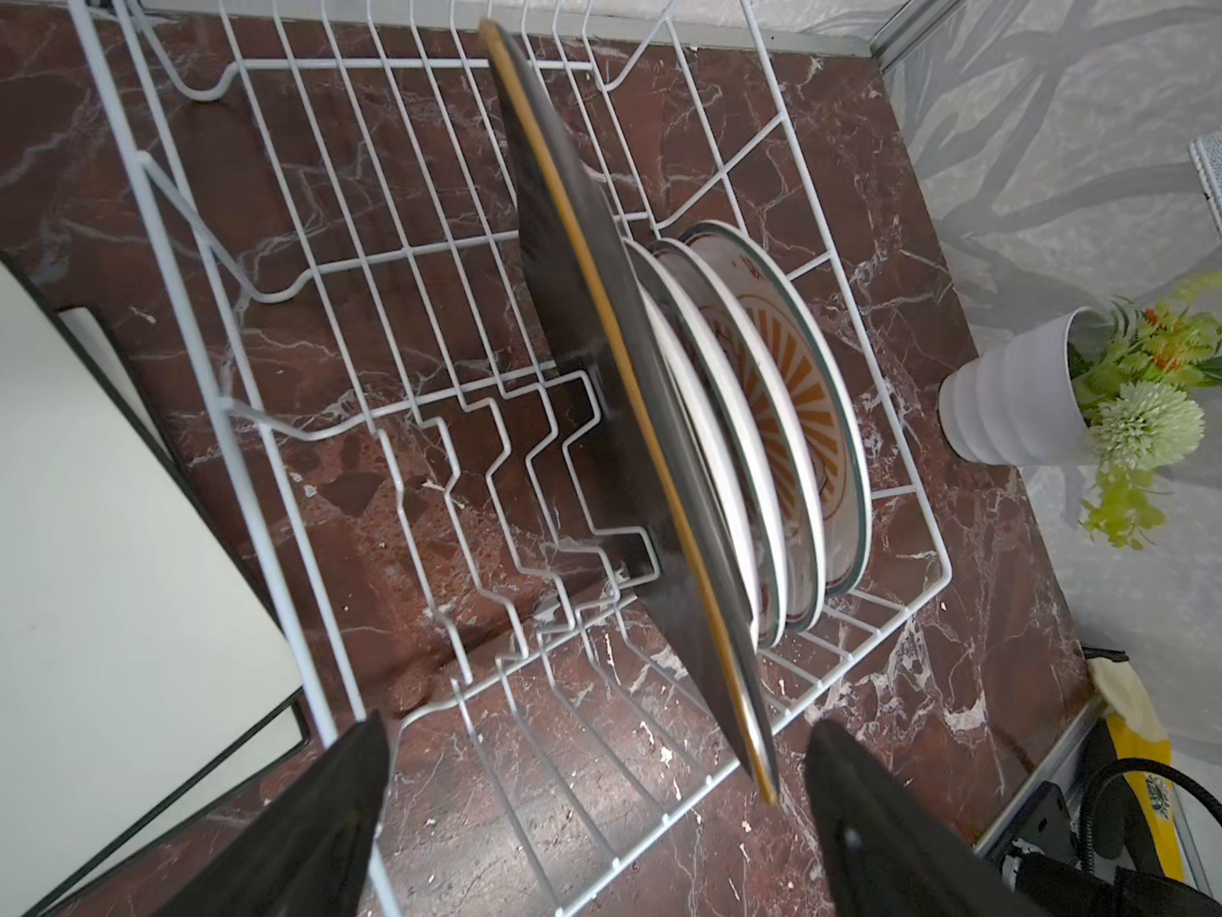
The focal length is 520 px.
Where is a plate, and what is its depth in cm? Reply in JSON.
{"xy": [778, 313], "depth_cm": 20.5}
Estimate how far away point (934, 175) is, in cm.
63.4
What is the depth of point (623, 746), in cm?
32.9
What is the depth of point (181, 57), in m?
0.28
